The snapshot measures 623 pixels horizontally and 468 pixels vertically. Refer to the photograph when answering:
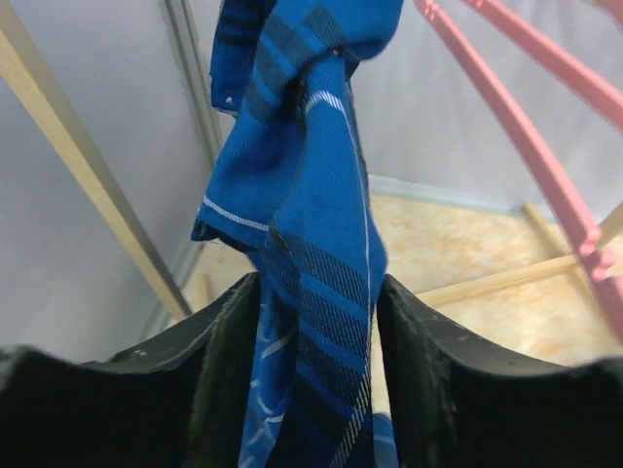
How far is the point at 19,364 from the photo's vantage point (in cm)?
3.5

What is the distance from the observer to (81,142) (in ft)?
0.719

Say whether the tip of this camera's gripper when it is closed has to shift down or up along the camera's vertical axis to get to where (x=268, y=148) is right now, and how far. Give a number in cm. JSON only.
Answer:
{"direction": "up", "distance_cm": 5.0}

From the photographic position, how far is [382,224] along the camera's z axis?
70.3 cm

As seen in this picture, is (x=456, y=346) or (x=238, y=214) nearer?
(x=456, y=346)

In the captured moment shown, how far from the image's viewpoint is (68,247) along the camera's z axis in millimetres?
432

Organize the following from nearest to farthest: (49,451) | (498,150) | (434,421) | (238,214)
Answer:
(49,451) → (434,421) → (238,214) → (498,150)

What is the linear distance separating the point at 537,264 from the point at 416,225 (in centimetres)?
20.8

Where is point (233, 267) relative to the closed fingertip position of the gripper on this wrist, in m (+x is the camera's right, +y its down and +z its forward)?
(-0.142, 0.037, 0.495)

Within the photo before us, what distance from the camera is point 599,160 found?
62.6 cm

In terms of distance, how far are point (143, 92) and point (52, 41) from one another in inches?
6.23

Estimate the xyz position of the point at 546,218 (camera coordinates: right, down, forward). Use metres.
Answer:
(0.421, -0.029, 0.690)

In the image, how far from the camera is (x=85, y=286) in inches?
18.46

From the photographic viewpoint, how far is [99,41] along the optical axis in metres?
0.429

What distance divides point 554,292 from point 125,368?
705mm

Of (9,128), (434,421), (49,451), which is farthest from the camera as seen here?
(9,128)

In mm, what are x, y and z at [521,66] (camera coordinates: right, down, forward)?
(295, -241, 542)

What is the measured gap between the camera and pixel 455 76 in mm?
576

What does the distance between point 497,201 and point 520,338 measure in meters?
0.274

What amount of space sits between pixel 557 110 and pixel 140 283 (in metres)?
0.696

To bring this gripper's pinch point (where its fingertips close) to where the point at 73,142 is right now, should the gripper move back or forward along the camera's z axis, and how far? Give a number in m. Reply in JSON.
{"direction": "forward", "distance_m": 0.063}

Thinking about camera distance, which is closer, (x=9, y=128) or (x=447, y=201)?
(x=9, y=128)

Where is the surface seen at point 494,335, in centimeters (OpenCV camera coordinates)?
(27.1, 15.4, 57.4)

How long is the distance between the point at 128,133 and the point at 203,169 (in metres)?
0.249

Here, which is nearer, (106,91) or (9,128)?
(9,128)

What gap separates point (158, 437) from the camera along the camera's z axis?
61mm

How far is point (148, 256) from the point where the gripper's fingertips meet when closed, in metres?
0.213
